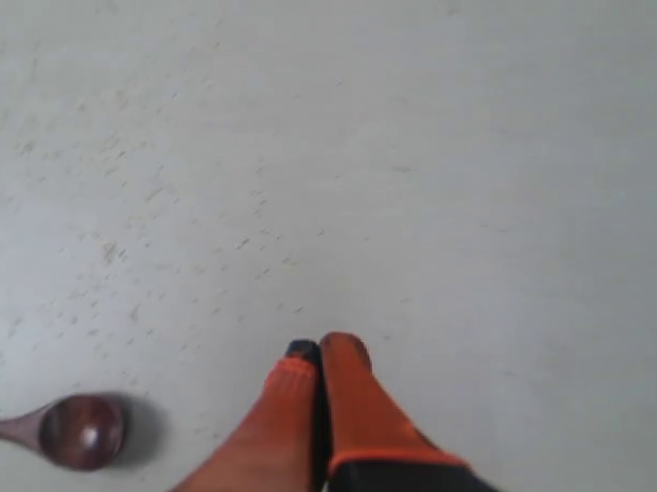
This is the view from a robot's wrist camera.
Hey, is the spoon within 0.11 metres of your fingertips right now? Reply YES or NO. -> NO
